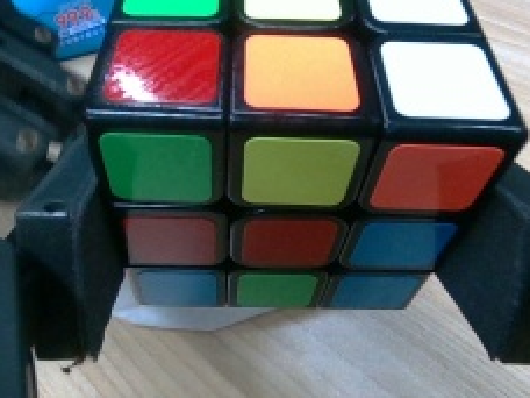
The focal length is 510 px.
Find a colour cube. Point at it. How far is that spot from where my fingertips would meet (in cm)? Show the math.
Where the fingertips would meet: at (264, 168), depth ≈ 11.2 cm
Colour cube: at (305, 122), depth ≈ 6.4 cm
Forward = object depth - fingertip depth = 6.4 - 11.2 = -4.8 cm
Right of the fingertips ≈ 0.1 cm
Down from the fingertips ≈ -0.9 cm
Distance = √(forward² + right² + down²) = √((-4.8)² + 0.1² + (-0.9)²) = 4.9 cm
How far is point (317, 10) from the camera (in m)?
0.076
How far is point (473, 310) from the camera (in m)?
0.080
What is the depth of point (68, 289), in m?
0.069
